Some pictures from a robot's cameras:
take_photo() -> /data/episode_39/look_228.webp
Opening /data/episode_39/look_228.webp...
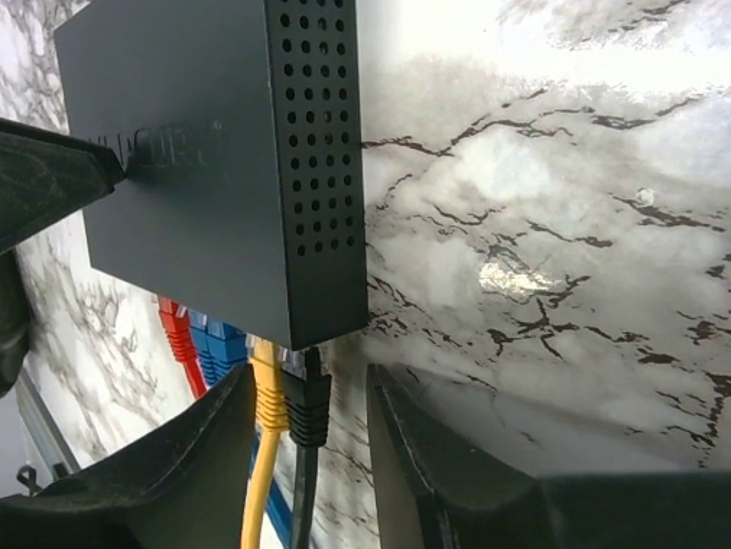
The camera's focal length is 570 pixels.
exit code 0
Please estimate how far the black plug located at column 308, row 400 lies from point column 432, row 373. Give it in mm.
Approximately 36 mm.
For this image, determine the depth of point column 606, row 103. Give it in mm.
Approximately 96 mm.
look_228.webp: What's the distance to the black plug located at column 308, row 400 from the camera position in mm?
Approximately 150 mm.
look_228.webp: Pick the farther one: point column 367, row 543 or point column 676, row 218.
Point column 367, row 543.
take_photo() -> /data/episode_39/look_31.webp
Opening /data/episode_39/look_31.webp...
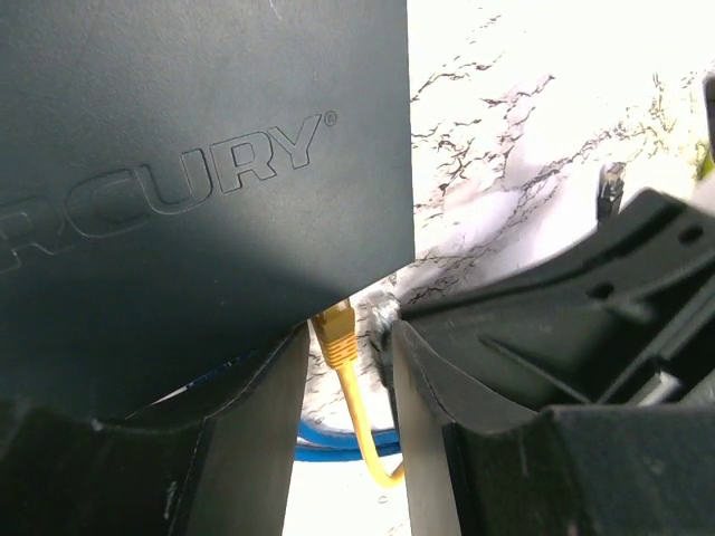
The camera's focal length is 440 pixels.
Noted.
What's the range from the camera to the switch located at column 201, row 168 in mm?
Approximately 91 mm.
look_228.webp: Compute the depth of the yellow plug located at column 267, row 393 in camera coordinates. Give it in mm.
Approximately 162 mm.
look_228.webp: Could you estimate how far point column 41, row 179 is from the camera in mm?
Approximately 154 mm.
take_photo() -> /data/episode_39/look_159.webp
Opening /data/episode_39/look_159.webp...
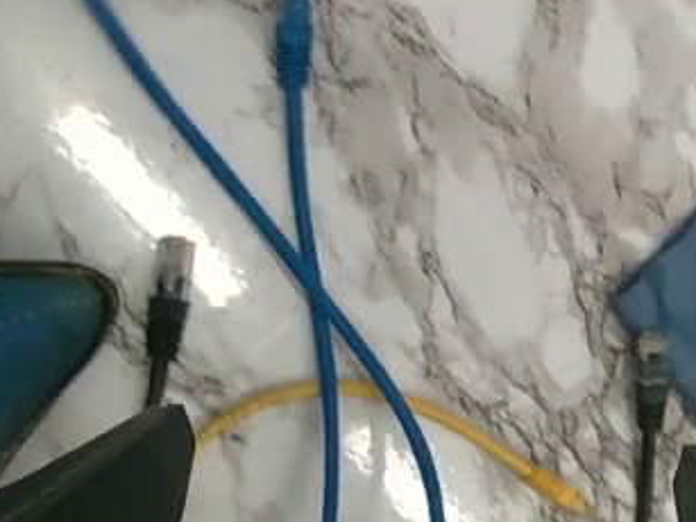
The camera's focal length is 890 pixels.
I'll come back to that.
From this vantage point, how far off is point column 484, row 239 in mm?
Approximately 364 mm.
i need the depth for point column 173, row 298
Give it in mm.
Approximately 328 mm.
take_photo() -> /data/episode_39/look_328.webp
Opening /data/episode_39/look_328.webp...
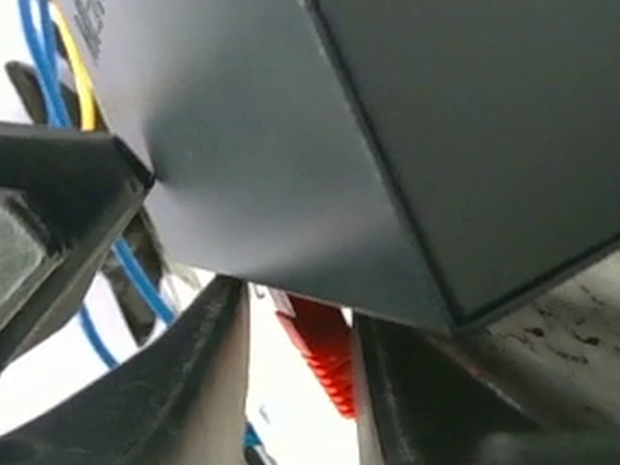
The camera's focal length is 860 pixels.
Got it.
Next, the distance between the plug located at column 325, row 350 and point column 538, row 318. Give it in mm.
Approximately 62 mm.
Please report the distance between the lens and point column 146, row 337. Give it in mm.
Approximately 616 mm.
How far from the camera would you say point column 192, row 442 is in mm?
Approximately 91 mm.
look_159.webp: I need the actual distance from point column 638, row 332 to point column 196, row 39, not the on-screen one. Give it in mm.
Approximately 213 mm.
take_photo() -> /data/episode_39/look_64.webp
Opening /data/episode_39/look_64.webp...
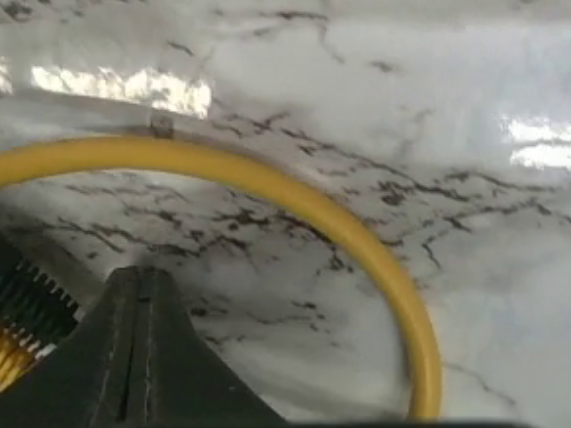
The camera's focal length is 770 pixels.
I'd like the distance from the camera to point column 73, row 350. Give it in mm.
Approximately 98 mm.
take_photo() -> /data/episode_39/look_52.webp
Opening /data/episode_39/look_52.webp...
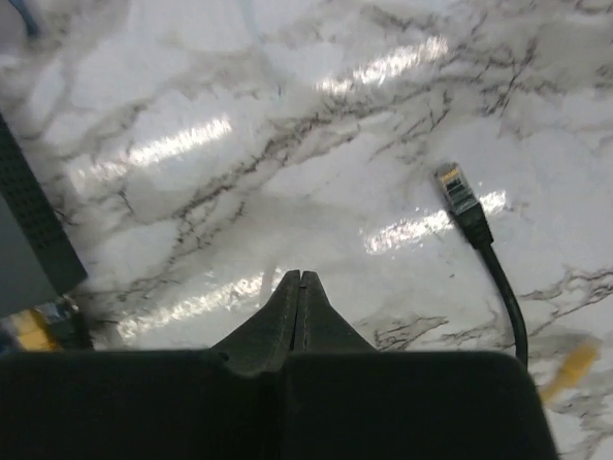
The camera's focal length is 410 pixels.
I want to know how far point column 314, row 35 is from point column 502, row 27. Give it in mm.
Approximately 82 mm.
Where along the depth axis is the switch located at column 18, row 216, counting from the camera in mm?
Approximately 173 mm.
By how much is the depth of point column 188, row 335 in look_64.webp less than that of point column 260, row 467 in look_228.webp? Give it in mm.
62 mm.
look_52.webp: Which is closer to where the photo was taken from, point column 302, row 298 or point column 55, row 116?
Point column 302, row 298.
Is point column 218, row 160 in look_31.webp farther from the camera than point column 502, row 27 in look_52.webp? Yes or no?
No.
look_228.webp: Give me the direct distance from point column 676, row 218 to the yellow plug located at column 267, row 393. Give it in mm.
Approximately 113 mm.
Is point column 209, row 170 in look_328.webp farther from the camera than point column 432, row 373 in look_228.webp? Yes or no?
No.
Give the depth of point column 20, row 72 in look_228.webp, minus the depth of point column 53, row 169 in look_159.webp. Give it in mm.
54 mm.
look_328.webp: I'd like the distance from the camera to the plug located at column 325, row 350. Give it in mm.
Approximately 154 mm.
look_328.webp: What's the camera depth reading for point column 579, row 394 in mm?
Approximately 97 mm.
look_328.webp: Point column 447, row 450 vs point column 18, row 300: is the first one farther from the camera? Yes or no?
No.
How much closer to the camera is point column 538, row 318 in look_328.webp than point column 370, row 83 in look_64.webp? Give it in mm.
29 mm.
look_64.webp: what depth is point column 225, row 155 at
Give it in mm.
Approximately 133 mm.
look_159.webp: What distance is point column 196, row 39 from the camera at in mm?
Approximately 337 mm.
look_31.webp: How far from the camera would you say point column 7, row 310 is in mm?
Approximately 79 mm.
